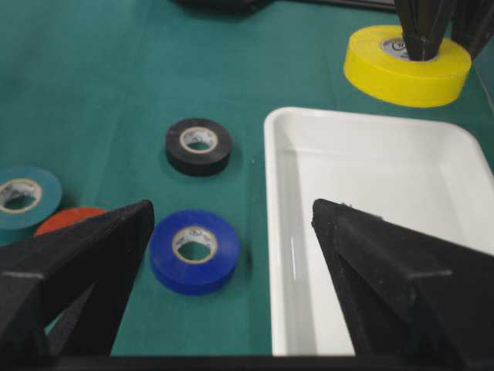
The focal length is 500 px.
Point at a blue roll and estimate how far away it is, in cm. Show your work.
Position in the image: (189, 277)
Edges: (150, 252), (239, 252)
Size in the image = 239 - 150 = 89 px
Physical size ≈ 7.1 cm
Distance = focal length * physical size / size in the image = 500 * 7.1 / 89 = 39.9 cm
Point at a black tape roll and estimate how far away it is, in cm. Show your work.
Position in the image: (197, 144)
Edges: (166, 147), (231, 147)
Size in the image = 231 - 166 = 65 px
Physical size ≈ 6.3 cm
Distance = focal length * physical size / size in the image = 500 * 6.3 / 65 = 48.5 cm
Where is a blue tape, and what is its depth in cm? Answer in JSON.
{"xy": [18, 179], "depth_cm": 43.1}
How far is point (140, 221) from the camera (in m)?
0.142
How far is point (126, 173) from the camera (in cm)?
47.3
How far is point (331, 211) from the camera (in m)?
0.136
